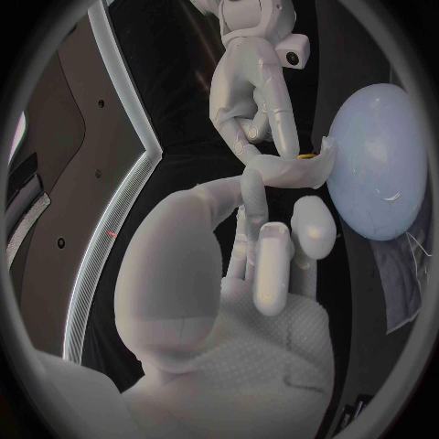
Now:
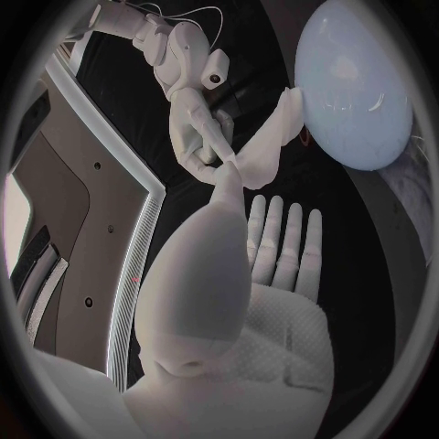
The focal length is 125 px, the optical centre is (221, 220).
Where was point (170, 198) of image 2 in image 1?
[165, 165]
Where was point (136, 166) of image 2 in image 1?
[140, 120]
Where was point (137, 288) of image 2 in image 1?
[112, 243]
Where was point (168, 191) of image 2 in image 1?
[165, 157]
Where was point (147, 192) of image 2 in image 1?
[144, 150]
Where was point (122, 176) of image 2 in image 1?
[123, 123]
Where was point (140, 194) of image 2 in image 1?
[136, 149]
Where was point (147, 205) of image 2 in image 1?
[140, 162]
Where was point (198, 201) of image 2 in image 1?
[193, 180]
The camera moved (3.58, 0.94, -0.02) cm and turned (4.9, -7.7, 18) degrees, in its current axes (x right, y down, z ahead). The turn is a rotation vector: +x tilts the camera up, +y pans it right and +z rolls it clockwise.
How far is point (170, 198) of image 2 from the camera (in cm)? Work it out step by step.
In image 1: (165, 165)
Lens distortion: too large to triangulate
Depth ~ 140.0 cm
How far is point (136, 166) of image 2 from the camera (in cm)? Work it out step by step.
In image 1: (140, 120)
Lens distortion: too large to triangulate
Depth ~ 125.4 cm
